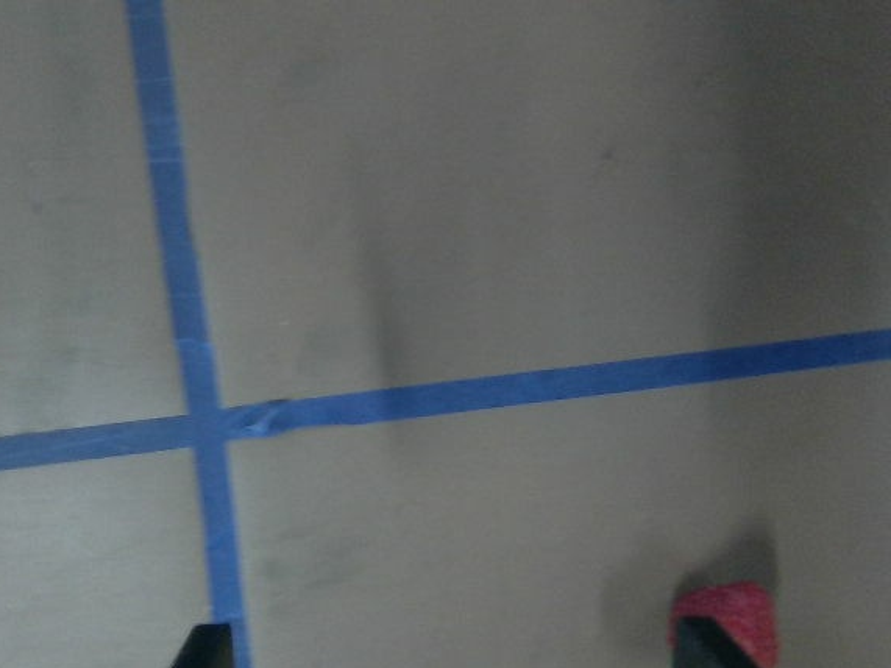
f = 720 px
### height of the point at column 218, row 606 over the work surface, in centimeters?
0.0 cm

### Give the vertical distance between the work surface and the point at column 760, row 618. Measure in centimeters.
2.6 cm

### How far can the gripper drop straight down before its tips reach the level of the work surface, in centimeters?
6.8 cm

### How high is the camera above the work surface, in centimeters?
21.2 cm

